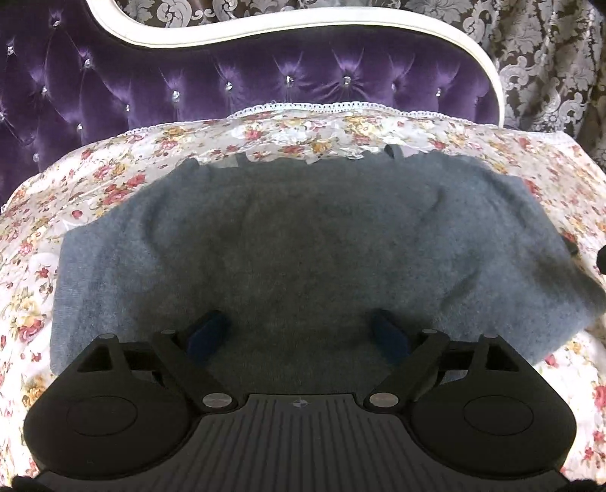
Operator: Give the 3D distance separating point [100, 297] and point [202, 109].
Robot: Straight line: 37.4 centimetres.
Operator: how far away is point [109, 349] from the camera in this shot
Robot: 7.5 centimetres.
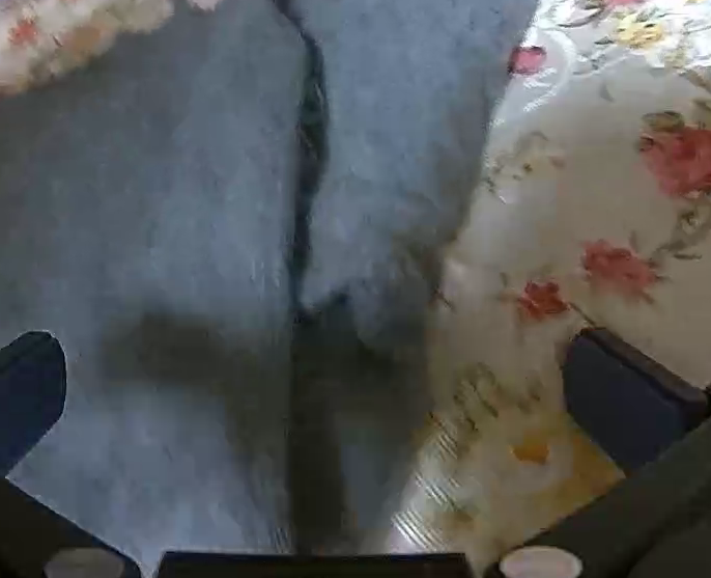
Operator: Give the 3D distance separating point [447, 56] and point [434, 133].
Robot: Straight line: 3.2 centimetres.
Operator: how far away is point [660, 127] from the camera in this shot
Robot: 17.2 centimetres.
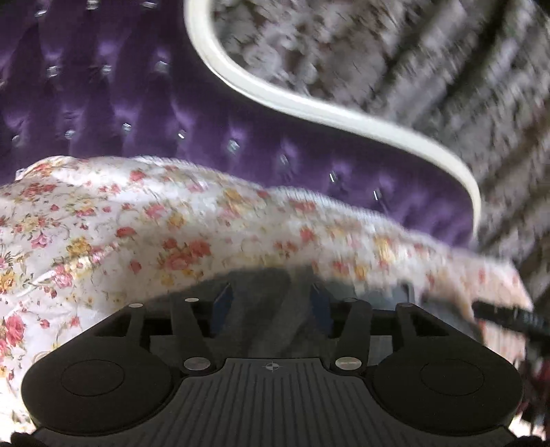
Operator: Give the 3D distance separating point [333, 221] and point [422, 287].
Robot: Straight line: 18.1 centimetres.
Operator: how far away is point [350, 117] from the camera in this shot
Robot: 42.5 centimetres.
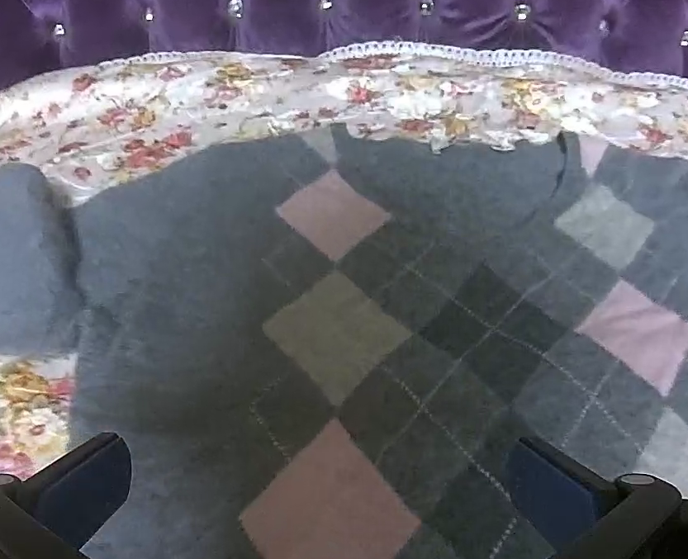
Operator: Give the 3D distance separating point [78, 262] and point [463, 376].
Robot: Straight line: 21.8 centimetres.
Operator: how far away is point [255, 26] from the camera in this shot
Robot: 58.6 centimetres.
